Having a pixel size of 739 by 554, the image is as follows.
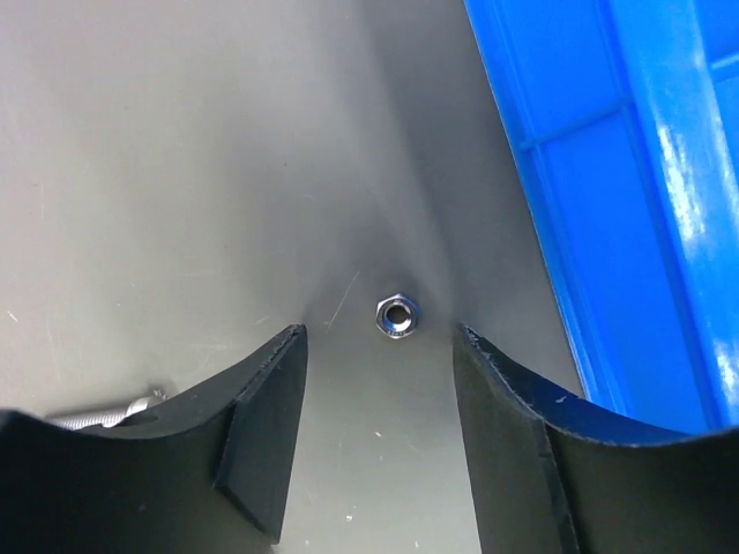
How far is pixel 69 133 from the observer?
14.5cm

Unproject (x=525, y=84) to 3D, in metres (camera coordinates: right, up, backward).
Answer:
(0.039, 0.050, -0.117)

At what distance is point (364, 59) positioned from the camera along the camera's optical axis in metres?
0.138

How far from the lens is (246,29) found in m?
0.138

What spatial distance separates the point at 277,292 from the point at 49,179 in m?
0.084

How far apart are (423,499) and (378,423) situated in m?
0.033

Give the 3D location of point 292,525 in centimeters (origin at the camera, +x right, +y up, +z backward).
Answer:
(-3.0, -9.1, -16.4)

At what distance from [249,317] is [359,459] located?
6.3cm

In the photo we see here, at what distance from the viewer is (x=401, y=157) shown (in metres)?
0.143

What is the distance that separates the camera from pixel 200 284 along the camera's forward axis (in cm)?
15.1

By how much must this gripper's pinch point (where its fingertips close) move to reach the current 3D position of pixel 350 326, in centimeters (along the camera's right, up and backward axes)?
(-0.9, 0.3, -0.2)

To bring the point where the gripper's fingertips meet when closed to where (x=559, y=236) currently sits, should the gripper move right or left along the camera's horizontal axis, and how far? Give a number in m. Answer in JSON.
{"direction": "right", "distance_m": 0.051}

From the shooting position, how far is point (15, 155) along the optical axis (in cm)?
14.7

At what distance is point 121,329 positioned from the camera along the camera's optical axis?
15.5 cm

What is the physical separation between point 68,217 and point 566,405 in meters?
0.159

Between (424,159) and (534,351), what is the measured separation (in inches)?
2.87

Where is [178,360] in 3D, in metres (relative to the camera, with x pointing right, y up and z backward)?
(-0.068, -0.029, -0.156)

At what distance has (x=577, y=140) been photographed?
0.099 meters

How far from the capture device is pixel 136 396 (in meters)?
0.158

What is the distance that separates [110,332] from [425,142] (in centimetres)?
12.5

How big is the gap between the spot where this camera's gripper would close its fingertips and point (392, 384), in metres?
0.019

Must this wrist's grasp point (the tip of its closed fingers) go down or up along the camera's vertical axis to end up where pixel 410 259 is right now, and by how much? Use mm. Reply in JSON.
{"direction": "up", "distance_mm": 25}
